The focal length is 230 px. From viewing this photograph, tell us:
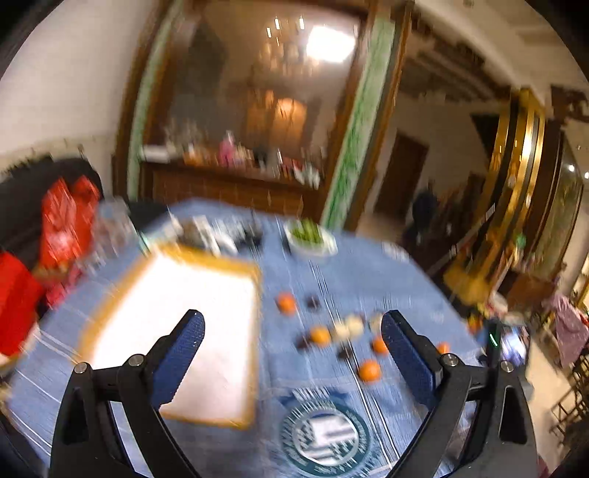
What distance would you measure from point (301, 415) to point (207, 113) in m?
1.587

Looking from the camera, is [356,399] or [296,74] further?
[296,74]

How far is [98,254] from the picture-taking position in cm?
63.0

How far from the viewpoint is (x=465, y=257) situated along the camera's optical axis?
1.834 meters

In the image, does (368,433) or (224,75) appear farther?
(224,75)

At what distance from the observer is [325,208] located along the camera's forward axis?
151.9 centimetres

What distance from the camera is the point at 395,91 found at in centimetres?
108.2

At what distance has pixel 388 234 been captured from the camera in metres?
3.663

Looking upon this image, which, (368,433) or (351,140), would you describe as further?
(351,140)

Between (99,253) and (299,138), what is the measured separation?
4.152ft

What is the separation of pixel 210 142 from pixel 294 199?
0.689 meters

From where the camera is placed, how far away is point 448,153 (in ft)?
12.573

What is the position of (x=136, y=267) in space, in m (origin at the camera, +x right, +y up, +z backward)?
(-0.277, -0.035, -0.329)

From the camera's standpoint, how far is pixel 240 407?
8.45 inches

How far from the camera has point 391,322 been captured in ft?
0.317

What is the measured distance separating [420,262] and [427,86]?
3070 millimetres

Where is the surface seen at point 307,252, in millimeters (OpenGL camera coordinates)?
(38, -12, -583)

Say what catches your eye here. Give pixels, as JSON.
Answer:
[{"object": "clear jar", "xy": [110, 228]}]
